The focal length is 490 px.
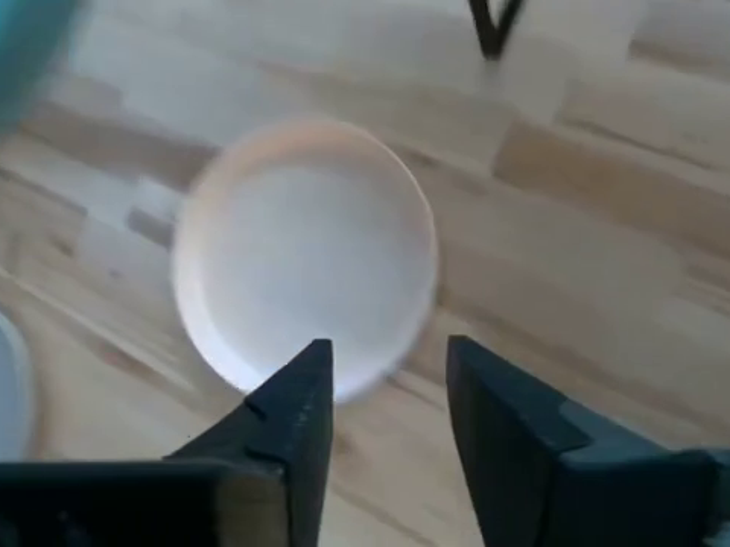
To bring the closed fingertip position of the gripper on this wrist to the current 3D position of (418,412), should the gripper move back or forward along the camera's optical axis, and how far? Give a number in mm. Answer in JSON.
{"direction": "forward", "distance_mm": 203}

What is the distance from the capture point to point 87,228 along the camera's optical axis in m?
0.40

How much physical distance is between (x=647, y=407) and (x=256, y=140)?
0.975 ft

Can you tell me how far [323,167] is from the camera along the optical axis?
341 mm

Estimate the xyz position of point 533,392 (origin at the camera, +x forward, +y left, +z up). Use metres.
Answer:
(0.079, -0.027, -0.019)

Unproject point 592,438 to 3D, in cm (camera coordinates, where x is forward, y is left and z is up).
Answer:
(6.4, -2.9, -2.1)

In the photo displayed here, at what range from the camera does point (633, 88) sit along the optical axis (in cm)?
29.0

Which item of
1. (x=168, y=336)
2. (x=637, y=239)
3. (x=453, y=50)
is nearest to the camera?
(x=637, y=239)

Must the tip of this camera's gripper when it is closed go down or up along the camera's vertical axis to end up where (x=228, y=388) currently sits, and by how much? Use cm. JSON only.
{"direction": "down", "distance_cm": 6.4}

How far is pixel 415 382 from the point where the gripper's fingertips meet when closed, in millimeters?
213

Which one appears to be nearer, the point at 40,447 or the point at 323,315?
the point at 323,315

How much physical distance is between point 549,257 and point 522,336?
0.164ft

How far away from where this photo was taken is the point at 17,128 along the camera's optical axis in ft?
1.40

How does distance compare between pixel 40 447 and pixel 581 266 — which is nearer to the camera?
pixel 581 266

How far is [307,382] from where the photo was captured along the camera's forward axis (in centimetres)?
8.0

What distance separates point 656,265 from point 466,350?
234mm

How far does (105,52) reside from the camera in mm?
404

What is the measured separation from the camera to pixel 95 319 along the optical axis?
38.9 centimetres

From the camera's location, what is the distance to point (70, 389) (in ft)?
1.28

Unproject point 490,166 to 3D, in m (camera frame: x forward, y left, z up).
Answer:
(0.310, -0.078, 0.067)

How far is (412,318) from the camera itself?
12.48 inches

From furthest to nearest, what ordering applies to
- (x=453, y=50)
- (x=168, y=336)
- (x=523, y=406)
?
(x=168, y=336)
(x=453, y=50)
(x=523, y=406)

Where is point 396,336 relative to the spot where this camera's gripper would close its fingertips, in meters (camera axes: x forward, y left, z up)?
(0.210, -0.014, -0.022)

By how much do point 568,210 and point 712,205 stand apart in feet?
0.24

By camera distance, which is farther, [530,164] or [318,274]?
[318,274]

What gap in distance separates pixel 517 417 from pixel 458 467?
0.837 ft

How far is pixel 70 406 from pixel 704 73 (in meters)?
0.50
